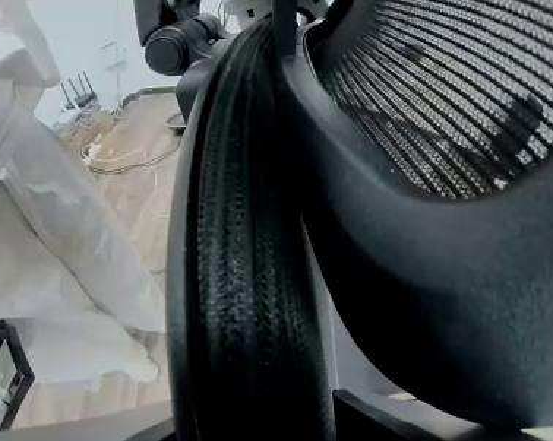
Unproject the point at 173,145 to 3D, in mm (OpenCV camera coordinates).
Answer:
(-747, -577, 1581)

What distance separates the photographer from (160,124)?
1.742 metres

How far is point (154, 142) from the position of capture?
1.604m

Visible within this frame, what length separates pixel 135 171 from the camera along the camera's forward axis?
56.09 inches

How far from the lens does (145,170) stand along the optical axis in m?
1.433

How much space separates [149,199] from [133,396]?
1.090 m

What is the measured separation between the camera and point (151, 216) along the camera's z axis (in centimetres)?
121.6

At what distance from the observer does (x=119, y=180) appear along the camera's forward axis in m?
1.380

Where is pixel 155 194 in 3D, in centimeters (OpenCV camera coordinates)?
(-74.0, -18.3, 130.7)

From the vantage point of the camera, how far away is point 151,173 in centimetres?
141.7

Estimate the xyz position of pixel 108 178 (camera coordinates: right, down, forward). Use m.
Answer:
(-1.163, -0.347, 1.388)

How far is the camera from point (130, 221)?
1196 millimetres

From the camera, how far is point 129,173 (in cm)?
141.9
